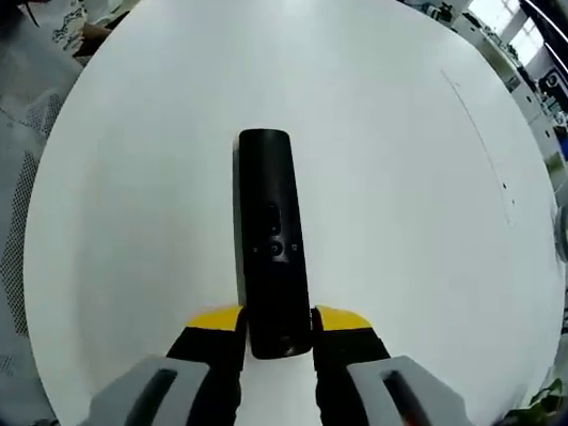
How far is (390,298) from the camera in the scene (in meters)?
0.147

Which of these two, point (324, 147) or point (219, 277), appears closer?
point (219, 277)

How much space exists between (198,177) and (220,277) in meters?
0.072

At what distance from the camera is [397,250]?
158mm

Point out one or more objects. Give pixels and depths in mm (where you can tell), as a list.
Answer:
- remote control (269, 238): 133 mm
- mesh chair (14, 194)
- worktop (399, 164): 182 mm

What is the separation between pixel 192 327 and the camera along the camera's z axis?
0.264ft

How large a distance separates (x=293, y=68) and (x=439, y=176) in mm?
188

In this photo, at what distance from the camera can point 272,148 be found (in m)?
0.149

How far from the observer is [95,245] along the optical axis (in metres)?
0.125

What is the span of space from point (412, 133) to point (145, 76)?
0.293 m

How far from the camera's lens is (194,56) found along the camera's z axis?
0.624 ft

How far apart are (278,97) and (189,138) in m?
0.086

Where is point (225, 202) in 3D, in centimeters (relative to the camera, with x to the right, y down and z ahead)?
(-4.0, -0.7, 15.0)

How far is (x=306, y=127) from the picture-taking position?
17.8 centimetres

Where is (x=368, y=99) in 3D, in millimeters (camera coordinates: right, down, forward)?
(90, -118, 202)

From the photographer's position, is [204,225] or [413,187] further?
[413,187]

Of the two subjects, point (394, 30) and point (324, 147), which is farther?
point (394, 30)

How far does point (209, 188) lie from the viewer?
15.1cm
